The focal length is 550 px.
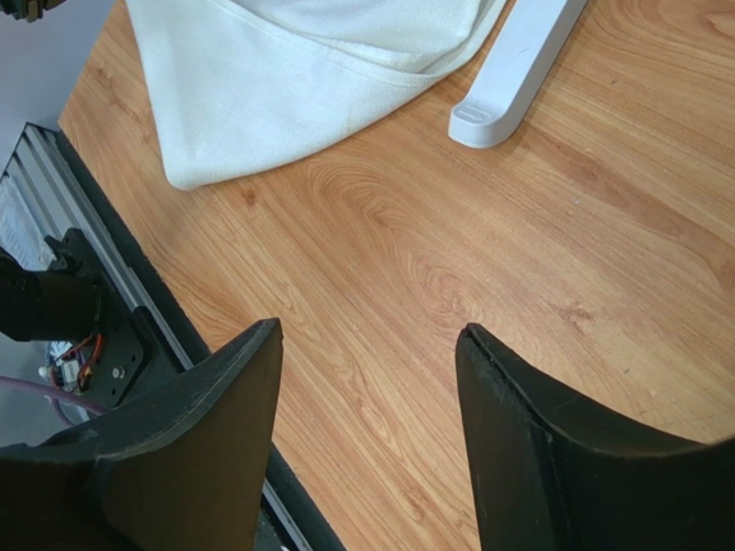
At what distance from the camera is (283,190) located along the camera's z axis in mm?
415

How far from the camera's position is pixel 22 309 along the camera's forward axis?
0.446 m

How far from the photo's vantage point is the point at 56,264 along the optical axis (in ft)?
1.873

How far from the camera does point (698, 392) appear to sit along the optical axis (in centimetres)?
24.9

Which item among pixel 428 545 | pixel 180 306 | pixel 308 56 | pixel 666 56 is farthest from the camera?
pixel 180 306

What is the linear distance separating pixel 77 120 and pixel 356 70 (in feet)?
1.304

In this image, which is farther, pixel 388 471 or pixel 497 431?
pixel 388 471

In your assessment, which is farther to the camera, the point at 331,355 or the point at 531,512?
the point at 331,355

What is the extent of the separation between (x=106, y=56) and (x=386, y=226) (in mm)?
433

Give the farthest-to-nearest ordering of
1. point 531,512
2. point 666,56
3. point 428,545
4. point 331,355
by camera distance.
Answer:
point 331,355
point 428,545
point 666,56
point 531,512

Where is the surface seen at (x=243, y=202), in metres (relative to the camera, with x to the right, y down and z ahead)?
(-0.100, -0.059, 0.440)

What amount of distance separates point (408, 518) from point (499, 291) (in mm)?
144

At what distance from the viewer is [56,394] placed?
52.8 centimetres

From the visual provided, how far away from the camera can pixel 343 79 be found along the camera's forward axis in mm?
389

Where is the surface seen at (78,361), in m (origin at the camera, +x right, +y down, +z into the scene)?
(-0.279, 0.083, 0.530)

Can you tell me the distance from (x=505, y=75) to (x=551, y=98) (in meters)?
0.029

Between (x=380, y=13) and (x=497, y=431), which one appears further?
(x=380, y=13)

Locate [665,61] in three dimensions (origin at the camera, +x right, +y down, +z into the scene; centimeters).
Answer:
(14.9, -10.7, 27.1)

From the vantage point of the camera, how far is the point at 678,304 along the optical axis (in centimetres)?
25.7

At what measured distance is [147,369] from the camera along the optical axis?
0.481m

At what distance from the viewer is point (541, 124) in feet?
0.999

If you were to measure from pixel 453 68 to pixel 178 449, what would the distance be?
1.046 feet

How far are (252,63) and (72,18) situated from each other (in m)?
0.358
